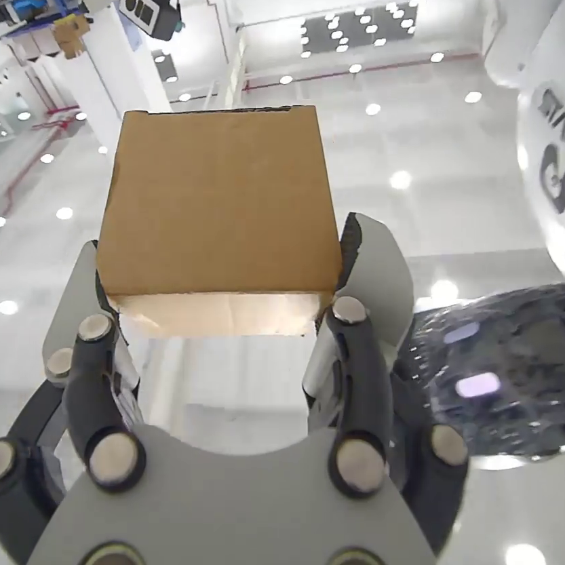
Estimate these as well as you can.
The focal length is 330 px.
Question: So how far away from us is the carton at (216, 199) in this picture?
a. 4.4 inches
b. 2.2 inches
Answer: a. 4.4 inches

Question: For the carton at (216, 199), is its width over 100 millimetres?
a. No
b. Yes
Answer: a. No

